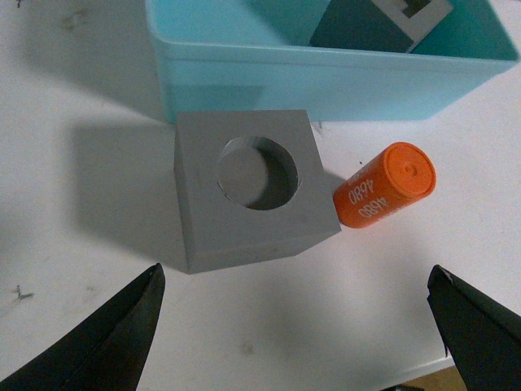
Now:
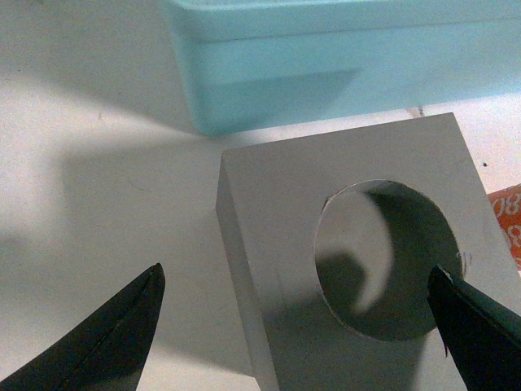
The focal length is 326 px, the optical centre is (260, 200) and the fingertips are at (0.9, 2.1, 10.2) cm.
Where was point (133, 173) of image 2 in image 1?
[120, 142]
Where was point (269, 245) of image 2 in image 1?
[195, 157]
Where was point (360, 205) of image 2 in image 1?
[251, 154]
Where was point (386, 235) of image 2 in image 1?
[265, 173]
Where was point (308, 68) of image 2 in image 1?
[234, 82]
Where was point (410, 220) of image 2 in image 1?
[279, 165]
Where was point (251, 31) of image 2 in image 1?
[200, 56]
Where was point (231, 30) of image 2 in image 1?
[188, 54]
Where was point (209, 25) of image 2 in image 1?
[175, 50]
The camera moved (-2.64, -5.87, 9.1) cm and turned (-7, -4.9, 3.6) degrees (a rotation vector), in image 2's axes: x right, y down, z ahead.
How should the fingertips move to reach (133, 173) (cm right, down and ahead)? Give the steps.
In image 1: (120, 142)
Lens distortion: small
With the camera's turn undone = (120, 142) rotated by (7, 4.9, -3.6) degrees = (144, 111)
Parallax in y = 111 - 173 = -62 px
Pixels from centre = 111 - 200 = -89 px
Depth = (focal length × move down - pixels from centre × move ahead) / parallax = (326 × (-5.87) - (-89) × 9.1) / (-62) = (-1913.62 - (-809.9)) / (-62) = -1103.72 / (-62) = 17.8 cm
Right of the camera = (x - centre x) × depth / focal length = (133 - 260) × 17.8 / 326 = -6.9 cm
Down from the camera = (y - centre y) × depth / focal length = (173 - 200) × 17.8 / 326 = -1.5 cm
Offset = (right, down, depth) - fingertips = (-6.9, -1.5, 17.8) - (0.9, 2.1, 10.2) = (-7.8, -3.6, 7.6) cm
Would closing now pinch that exact spot? no
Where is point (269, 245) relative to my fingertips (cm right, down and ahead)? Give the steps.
In image 1: (195, 157)
Lens distortion: small
With the camera's turn undone = (195, 157) rotated by (7, 4.9, -3.6) degrees = (219, 120)
Parallax in y = 120 - 245 = -125 px
Pixels from centre = 120 - 200 = -80 px
Depth = (focal length × move down - pixels from centre × move ahead) / parallax = (326 × (-5.87) - (-80) × 9.1) / (-125) = (-1913.62 - (-728)) / (-125) = -1185.62 / (-125) = 9.5 cm
Right of the camera = (x - centre x) × depth / focal length = (269 - 260) × 9.5 / 326 = 0.3 cm
Down from the camera = (y - centre y) × depth / focal length = (245 - 200) × 9.5 / 326 = 1.3 cm
Offset = (right, down, depth) - fingertips = (0.3, 1.3, 9.5) - (0.9, 2.1, 10.2) = (-0.6, -0.8, -0.7) cm
Would closing now pinch that exact spot? maybe
